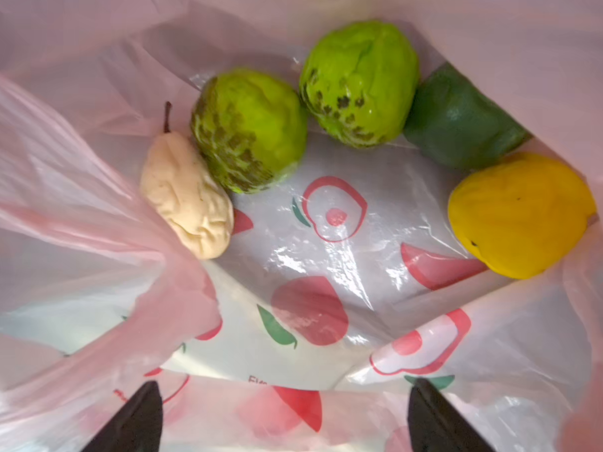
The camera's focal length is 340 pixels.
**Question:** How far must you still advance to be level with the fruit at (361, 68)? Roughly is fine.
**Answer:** 15 cm

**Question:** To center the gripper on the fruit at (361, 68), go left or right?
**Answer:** Right

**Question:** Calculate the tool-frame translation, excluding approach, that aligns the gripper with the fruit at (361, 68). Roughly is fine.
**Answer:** Right by 5 cm, then up by 7 cm

